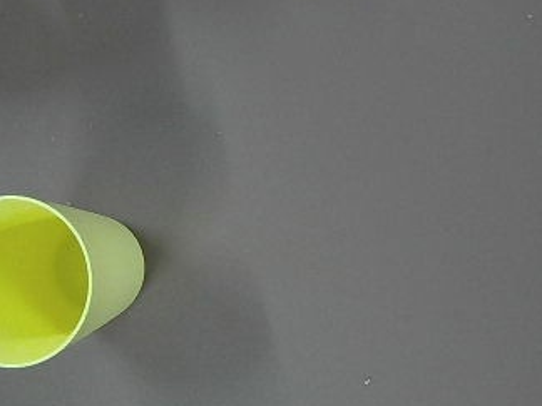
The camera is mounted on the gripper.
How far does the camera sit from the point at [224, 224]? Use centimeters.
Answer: I'd estimate 41 cm.
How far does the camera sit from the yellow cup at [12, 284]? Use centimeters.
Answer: I'd estimate 39 cm.
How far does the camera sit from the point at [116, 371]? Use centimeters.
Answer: I'd estimate 42 cm.
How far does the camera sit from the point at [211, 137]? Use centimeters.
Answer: I'd estimate 41 cm.
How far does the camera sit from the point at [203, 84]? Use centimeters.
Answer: I'd estimate 41 cm.
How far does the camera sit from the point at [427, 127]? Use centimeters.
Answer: I'd estimate 38 cm.
